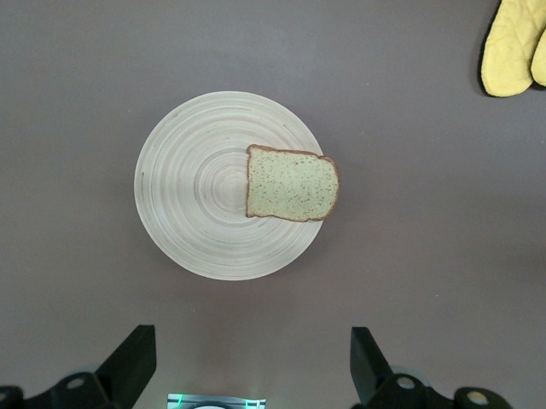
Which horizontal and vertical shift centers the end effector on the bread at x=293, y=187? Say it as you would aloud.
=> Four centimetres to the right and six centimetres up.
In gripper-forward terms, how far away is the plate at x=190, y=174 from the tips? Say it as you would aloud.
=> Thirty-seven centimetres.
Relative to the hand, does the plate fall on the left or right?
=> Left.
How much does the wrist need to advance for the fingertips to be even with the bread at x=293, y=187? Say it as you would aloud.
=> Thirty-five centimetres.
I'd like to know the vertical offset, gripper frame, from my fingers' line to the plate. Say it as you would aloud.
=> Eight centimetres up.
